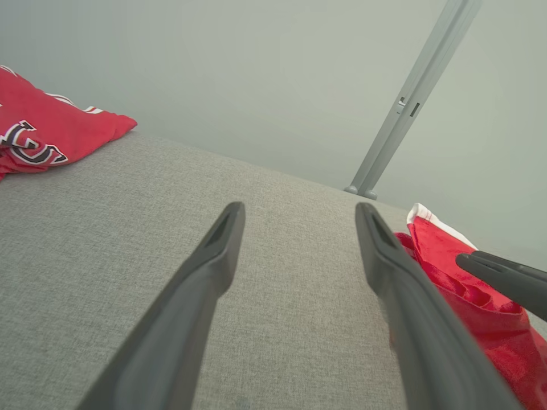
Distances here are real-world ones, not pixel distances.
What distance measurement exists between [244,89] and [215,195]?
40.0 cm

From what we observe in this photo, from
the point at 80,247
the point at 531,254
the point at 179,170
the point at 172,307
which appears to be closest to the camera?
the point at 172,307

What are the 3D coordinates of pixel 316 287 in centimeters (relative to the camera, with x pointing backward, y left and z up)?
(-25.2, -4.0, -7.4)

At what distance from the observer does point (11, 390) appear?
145mm

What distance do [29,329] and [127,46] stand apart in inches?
24.08

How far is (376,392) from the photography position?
0.634 feet

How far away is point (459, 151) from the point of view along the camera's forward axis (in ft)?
2.297

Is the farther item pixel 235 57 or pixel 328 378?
pixel 235 57

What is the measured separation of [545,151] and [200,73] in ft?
3.013

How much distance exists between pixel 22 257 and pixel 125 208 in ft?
0.271

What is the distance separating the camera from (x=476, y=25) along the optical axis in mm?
541

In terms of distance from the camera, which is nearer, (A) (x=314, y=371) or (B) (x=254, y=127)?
(A) (x=314, y=371)

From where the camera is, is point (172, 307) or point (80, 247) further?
point (80, 247)

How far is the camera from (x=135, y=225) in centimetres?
25.1

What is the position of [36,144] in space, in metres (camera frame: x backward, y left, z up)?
(-0.243, 0.203, 0.052)

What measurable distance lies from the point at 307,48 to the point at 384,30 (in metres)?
0.163

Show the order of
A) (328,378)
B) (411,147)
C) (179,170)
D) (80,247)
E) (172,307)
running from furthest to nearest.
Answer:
(411,147) → (179,170) → (80,247) → (328,378) → (172,307)

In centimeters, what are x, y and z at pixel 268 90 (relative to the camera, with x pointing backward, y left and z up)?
(-63.0, 1.1, 26.3)

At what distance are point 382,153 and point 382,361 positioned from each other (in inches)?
23.57

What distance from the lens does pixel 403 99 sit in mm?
632

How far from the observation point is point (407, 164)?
73.1cm

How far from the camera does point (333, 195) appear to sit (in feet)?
1.383

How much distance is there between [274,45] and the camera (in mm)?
577
